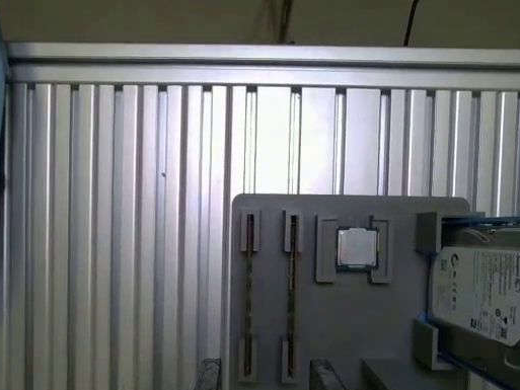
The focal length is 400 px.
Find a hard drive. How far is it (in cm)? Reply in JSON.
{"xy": [495, 279], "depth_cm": 25.5}
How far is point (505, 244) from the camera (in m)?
0.25
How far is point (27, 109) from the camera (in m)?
0.36
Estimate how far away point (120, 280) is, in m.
0.36
